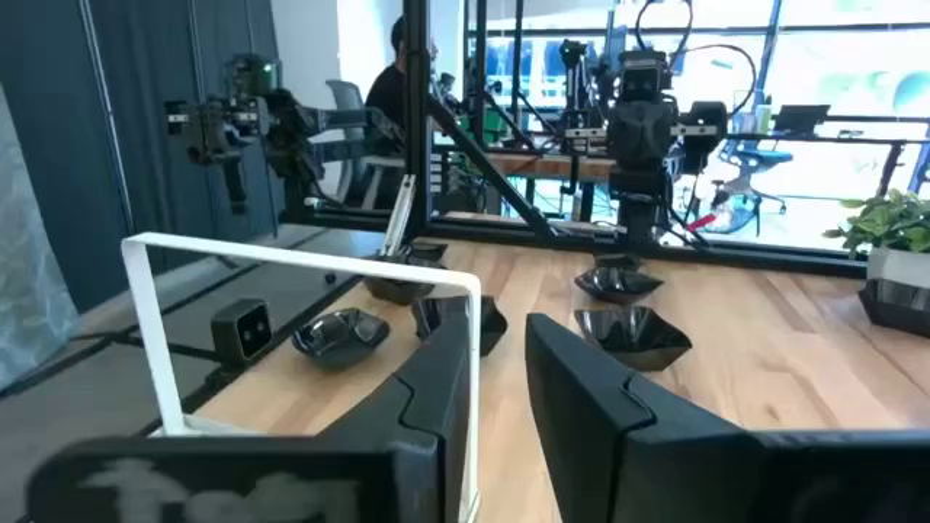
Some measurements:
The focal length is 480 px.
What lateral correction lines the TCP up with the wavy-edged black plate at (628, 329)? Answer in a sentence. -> Relative to the jaws, the side-to-side position of the wavy-edged black plate at (628, 329) is 150 millimetres right.
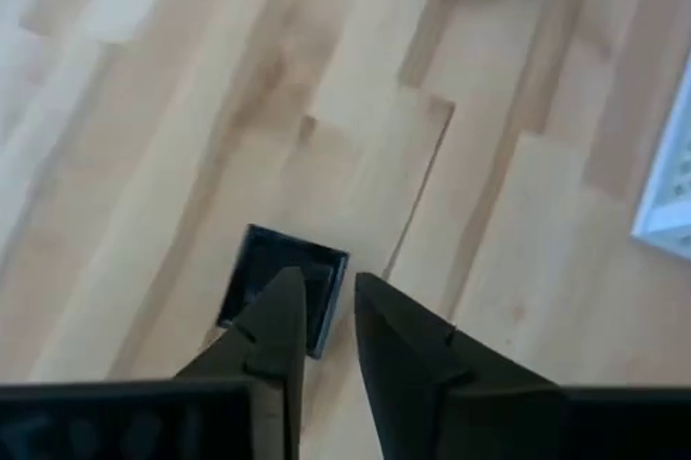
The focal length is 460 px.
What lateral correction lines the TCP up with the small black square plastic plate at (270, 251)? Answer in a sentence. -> Relative to the jaws, the side-to-side position of the small black square plastic plate at (270, 251) is 23 millimetres left.
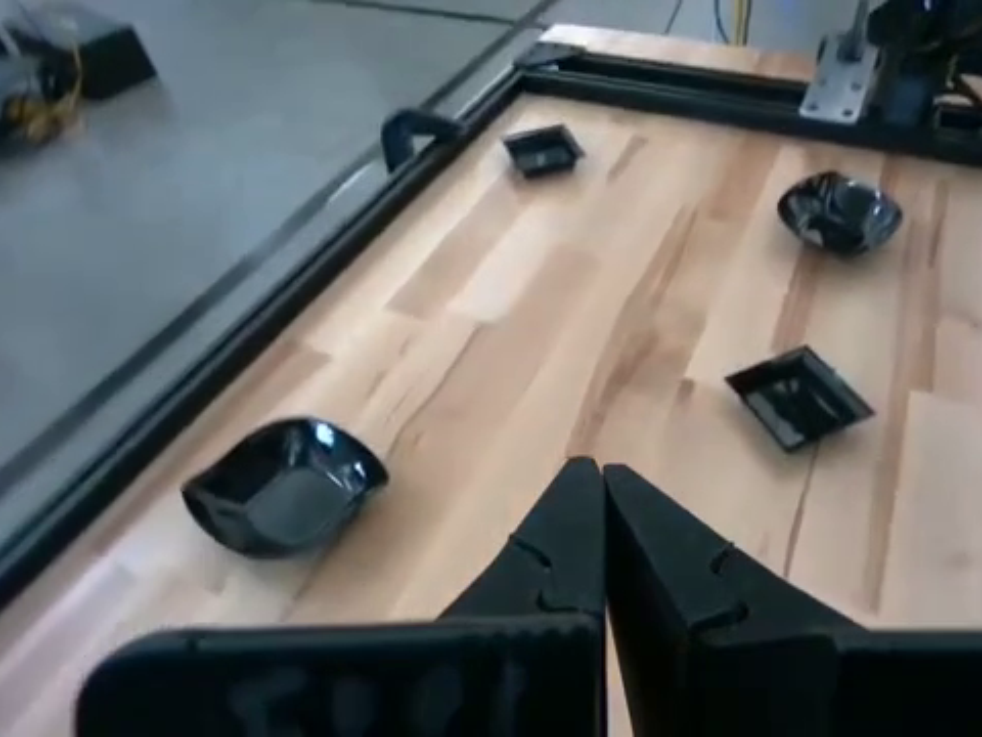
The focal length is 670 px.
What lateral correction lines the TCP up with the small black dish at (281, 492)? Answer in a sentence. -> Relative to the jaws, the side-to-side position of the small black dish at (281, 492) is 157 millimetres left.
